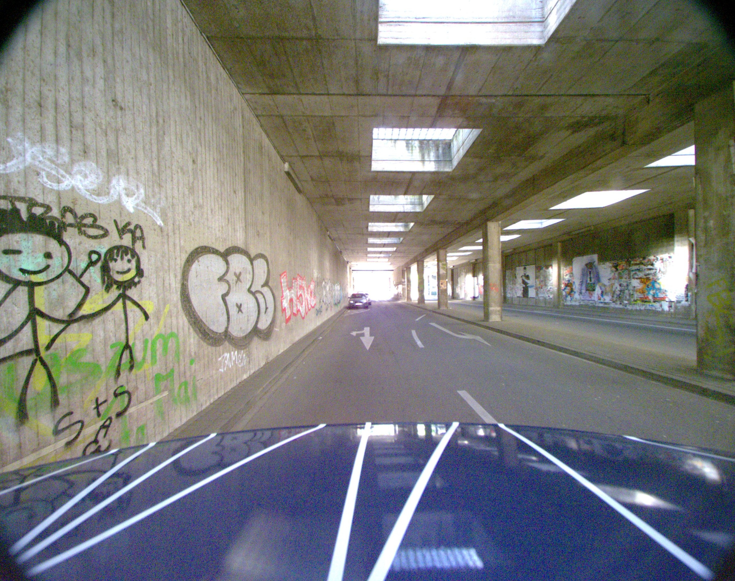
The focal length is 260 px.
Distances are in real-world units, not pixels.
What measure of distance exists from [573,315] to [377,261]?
19.5 metres

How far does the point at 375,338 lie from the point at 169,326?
679 cm

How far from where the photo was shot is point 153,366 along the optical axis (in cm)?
257

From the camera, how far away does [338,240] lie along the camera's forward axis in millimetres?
16991

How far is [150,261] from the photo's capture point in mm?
2584

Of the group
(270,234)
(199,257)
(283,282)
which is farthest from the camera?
(283,282)

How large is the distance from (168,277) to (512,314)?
54.8ft

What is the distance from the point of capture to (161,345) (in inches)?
105

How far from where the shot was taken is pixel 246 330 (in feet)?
14.9

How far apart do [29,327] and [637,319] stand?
17.9m

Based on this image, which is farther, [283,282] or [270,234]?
[283,282]

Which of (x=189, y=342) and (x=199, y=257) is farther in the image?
(x=199, y=257)

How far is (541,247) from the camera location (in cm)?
1924

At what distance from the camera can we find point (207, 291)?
347 cm

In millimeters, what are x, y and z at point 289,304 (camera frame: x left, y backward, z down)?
(2184, -7126, 316)

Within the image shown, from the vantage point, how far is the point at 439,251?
17506 millimetres

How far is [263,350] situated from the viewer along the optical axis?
5239 millimetres

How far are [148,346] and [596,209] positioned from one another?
15245 mm

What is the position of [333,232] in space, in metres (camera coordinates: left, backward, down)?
(2.01, -14.61, -3.43)

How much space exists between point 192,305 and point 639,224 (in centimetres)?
1813

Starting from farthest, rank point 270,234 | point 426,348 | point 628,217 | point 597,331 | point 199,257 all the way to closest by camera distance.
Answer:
1. point 628,217
2. point 597,331
3. point 426,348
4. point 270,234
5. point 199,257

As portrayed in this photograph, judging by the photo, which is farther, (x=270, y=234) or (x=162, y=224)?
(x=270, y=234)

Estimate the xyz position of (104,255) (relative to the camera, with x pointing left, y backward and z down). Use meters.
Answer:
(2.16, -2.11, -0.31)
